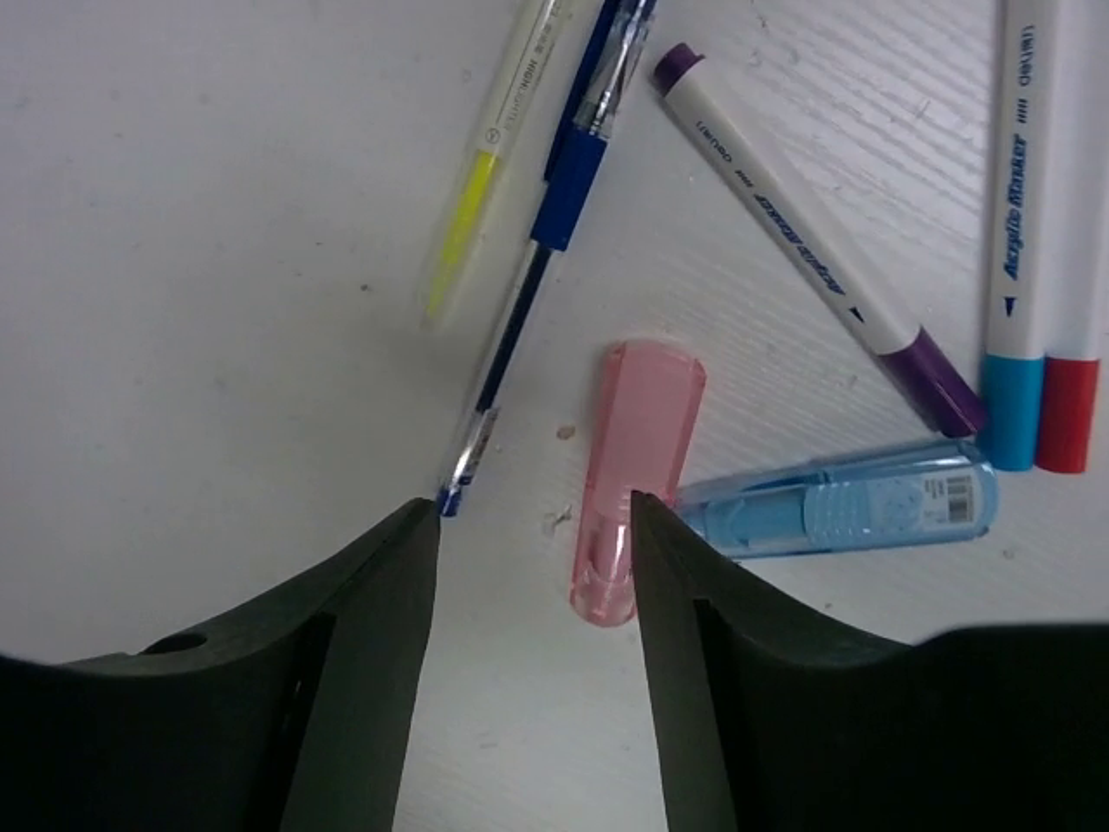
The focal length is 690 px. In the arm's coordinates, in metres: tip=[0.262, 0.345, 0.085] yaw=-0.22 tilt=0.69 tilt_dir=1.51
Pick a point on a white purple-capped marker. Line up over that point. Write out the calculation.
White purple-capped marker: pixel (745, 155)
Where the gripper would land: (564, 452)
Gap right in the image ~ 0.048 m
Gap up in the image ~ 0.078 m
Image right, in the arm's axes = (cos(yaw), sin(yaw)) = (cos(-0.22), sin(-0.22)) = (0.976, -0.218)
Image up, in the arm's axes = (-sin(yaw), cos(yaw)) = (0.218, 0.976)
Move = gap right * image right + gap up * image up = 0.048 * (0.976, -0.218) + 0.078 * (0.218, 0.976) = (0.064, 0.066) m
New position = tip + move = (0.262, 0.345) + (0.064, 0.066) = (0.326, 0.411) m
Length of the move = sqrt(0.064**2 + 0.066**2) = 0.092 m
Lined up already (within 0.02 m)? 0.092 >= 0.02, so no
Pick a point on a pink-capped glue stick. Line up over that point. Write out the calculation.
Pink-capped glue stick: pixel (652, 385)
Where the gripper would land: (564, 452)
Gap right in the image ~ 0.026 m
Gap up in the image ~ 0.022 m
Image right, in the arm's axes = (cos(yaw), sin(yaw)) = (cos(-0.22), sin(-0.22)) = (0.976, -0.218)
Image up, in the arm's axes = (-sin(yaw), cos(yaw)) = (0.218, 0.976)
Move = gap right * image right + gap up * image up = 0.026 * (0.976, -0.218) + 0.022 * (0.218, 0.976) = (0.030, 0.016) m
New position = tip + move = (0.262, 0.345) + (0.030, 0.016) = (0.292, 0.361) m
Length of the move = sqrt(0.030**2 + 0.016**2) = 0.034 m
Lined up already (within 0.02 m)? 0.034 >= 0.02, so no
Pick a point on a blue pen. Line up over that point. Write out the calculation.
Blue pen: pixel (610, 59)
Where the gripper would land: (564, 452)
Gap right in the image ~ 0.015 m
Gap up in the image ~ 0.102 m
Image right, in the arm's axes = (cos(yaw), sin(yaw)) = (cos(-0.22), sin(-0.22)) = (0.976, -0.218)
Image up, in the arm's axes = (-sin(yaw), cos(yaw)) = (0.218, 0.976)
Move = gap right * image right + gap up * image up = 0.015 * (0.976, -0.218) + 0.102 * (0.218, 0.976) = (0.037, 0.096) m
New position = tip + move = (0.262, 0.345) + (0.037, 0.096) = (0.299, 0.441) m
Length of the move = sqrt(0.037**2 + 0.096**2) = 0.103 m
Lined up already (within 0.02 m)? 0.103 >= 0.02, so no
